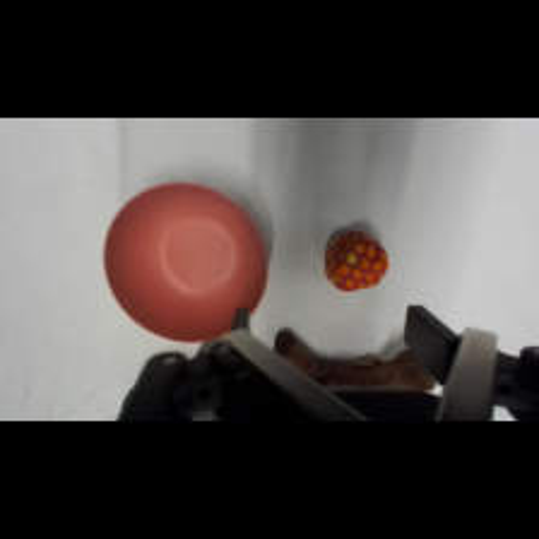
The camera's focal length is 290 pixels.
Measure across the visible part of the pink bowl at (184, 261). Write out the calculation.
True size ≈ 17.3 cm
Edge pixels: (185, 184), (185, 340)
Apparent size = 340 - 184 = 156 px
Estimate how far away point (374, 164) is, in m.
0.33
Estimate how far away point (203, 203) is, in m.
0.33
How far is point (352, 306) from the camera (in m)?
0.37
